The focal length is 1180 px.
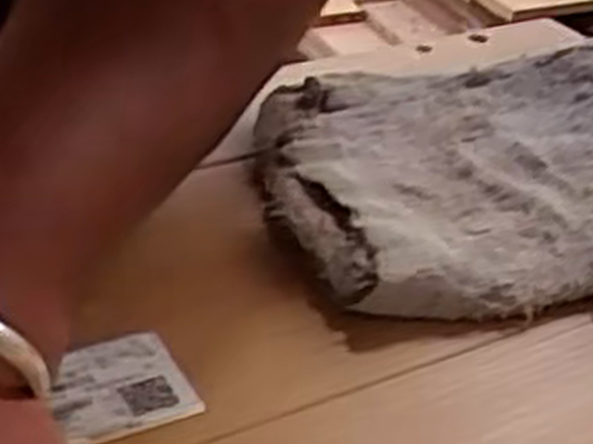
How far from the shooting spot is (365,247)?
36.6cm

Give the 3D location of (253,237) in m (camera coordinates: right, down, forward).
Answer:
(-0.014, 0.005, 0.399)

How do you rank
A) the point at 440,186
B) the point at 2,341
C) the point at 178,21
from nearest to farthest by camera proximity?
1. the point at 2,341
2. the point at 178,21
3. the point at 440,186

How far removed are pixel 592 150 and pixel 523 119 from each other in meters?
0.033

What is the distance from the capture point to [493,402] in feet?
1.099

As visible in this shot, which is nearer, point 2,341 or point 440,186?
point 2,341

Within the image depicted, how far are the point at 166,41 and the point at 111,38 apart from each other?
0.017 meters

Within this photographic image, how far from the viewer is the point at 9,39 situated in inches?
13.90

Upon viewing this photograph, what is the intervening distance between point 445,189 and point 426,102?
5.2 cm

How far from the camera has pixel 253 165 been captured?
1.433 feet

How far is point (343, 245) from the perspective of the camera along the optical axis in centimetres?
37.3

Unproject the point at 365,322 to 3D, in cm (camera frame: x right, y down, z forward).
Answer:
(2.1, 3.1, 35.8)

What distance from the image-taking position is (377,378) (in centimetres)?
34.1

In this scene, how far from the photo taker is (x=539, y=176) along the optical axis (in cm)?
42.7

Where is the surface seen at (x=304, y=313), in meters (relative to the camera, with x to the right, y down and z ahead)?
(0.002, 0.029, 0.367)

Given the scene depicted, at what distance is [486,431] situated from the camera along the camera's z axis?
32.3cm

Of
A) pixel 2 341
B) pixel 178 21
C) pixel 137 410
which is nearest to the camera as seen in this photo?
pixel 2 341

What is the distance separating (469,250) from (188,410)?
0.345 ft

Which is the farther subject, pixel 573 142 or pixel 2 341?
pixel 573 142

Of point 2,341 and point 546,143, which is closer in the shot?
point 2,341

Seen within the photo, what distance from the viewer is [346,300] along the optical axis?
14.30 inches

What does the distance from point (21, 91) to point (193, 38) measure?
0.190ft

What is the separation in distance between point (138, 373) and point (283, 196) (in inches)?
3.71
